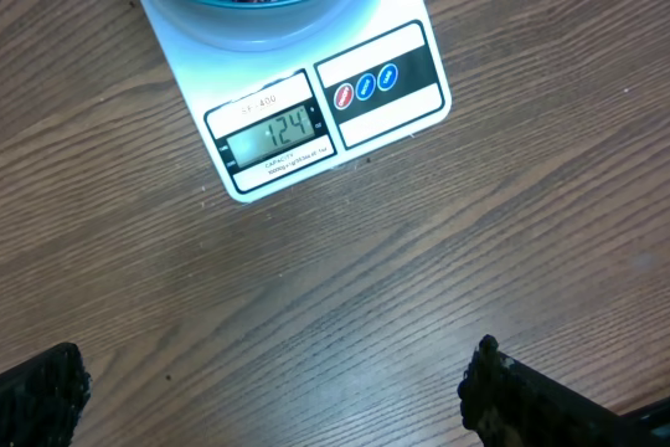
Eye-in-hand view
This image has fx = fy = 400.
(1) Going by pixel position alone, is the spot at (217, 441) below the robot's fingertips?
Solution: yep
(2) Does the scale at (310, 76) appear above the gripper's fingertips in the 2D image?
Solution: yep
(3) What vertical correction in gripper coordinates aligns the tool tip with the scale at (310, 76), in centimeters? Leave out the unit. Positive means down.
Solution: -4.6
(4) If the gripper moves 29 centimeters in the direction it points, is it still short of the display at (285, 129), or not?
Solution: nope
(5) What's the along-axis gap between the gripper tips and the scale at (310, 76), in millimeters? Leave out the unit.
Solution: 188
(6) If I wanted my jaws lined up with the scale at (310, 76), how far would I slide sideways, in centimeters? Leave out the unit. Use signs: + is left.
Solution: -1.7
